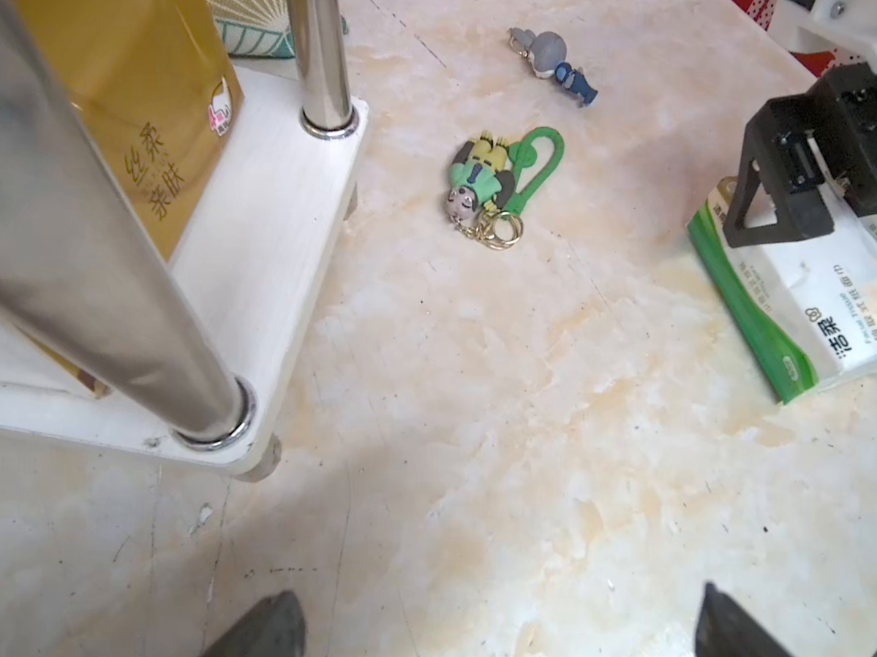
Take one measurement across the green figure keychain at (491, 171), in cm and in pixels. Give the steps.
Physical size ≈ 5.9 cm
Endpoints: (457, 154), (533, 194)
Apparent size = √((533 − 457)² + (194 − 154)²) = 86 px
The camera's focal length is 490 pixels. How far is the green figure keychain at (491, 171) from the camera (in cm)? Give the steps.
Depth = focal length × physical size ÷ apparent size = 490 × 5.9 ÷ 86 = 33.6 cm
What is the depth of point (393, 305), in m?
0.297
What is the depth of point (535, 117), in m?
0.390
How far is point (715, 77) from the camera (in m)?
0.455
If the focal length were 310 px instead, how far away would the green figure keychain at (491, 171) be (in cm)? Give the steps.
Depth = focal length × physical size ÷ apparent size = 310 × 5.9 ÷ 86 = 21.3 cm
